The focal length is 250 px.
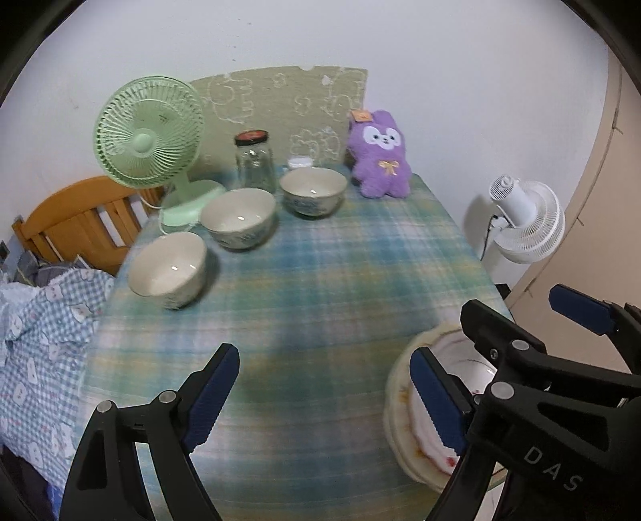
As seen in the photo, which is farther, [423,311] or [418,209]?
[418,209]

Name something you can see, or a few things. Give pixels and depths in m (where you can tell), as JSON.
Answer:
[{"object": "glass jar", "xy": [255, 162]}, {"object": "purple toy", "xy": [379, 154], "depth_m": 0.468}, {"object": "table", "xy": [360, 261], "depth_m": 0.392}, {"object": "green fan", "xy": [148, 136], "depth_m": 0.261}]

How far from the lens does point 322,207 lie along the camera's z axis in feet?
1.348

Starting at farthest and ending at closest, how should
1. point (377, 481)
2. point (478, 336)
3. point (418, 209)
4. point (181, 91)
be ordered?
point (418, 209), point (181, 91), point (377, 481), point (478, 336)

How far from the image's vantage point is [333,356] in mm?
289

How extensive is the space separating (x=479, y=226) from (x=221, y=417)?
3.313 feet

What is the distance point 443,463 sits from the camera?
162 millimetres

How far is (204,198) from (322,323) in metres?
0.384

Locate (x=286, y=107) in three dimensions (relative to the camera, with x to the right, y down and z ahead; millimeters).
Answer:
(-87, -404, 468)

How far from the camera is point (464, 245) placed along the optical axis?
430mm

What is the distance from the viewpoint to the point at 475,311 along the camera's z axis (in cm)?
9.8

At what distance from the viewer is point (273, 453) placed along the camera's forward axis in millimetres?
211

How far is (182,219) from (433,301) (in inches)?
19.64

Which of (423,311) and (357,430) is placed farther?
(423,311)

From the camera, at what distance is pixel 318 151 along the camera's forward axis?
0.570 metres

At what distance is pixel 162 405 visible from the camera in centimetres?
6.3

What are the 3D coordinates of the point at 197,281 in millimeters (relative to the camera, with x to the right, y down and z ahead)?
(-164, 2, 291)

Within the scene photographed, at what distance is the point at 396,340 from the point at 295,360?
131mm
